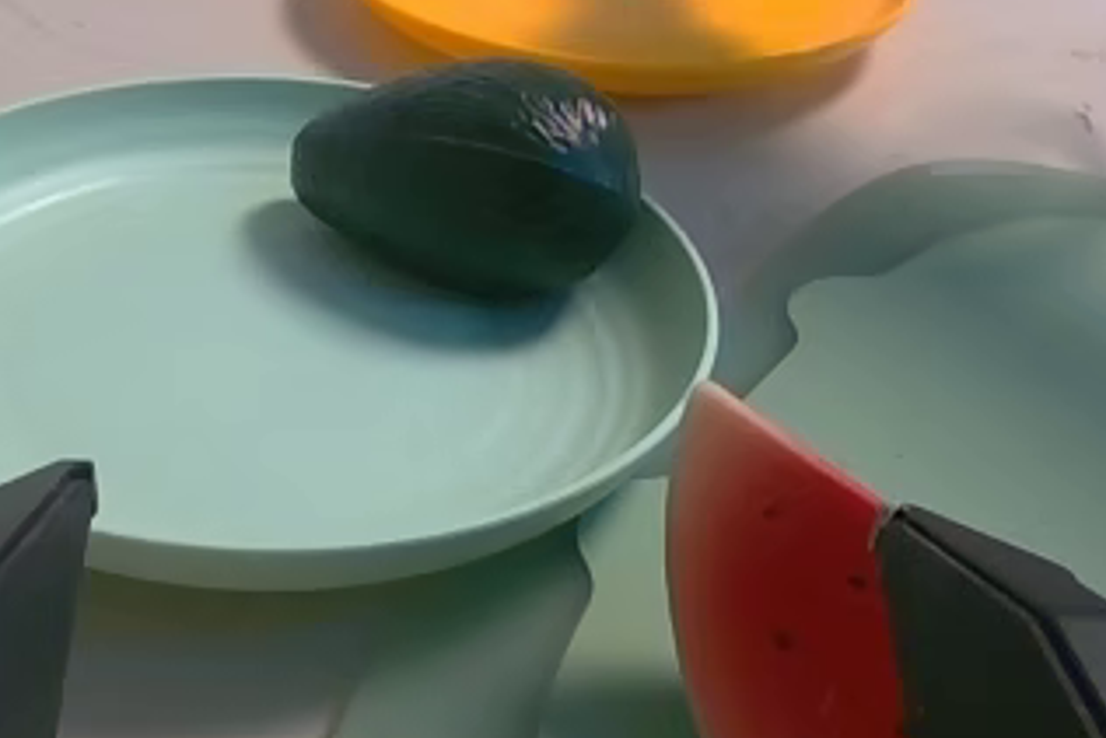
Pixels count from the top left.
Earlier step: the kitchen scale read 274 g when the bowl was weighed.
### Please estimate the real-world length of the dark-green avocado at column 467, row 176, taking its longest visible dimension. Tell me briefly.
Looks like 8.2 cm.

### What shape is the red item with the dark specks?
It is a wedge with a curved outer edge, like a cut slice.

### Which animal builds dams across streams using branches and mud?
The beaver

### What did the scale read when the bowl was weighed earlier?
274 g

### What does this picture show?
It shows a gripper's view of a tabletop with a pale green plate holding a dark green avocado-like object, a red watermelon-like slice and part of a yellow-orange dish.

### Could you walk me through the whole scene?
A dark green, avocado-like object rests on a pale green plate, with part of a yellow-orange dish behind it. A red watermelon-like slice stands near the dark gripper finger on the right, and another gripper finger shows at the left edge. More pale green surfaces lie on the light tabletop.

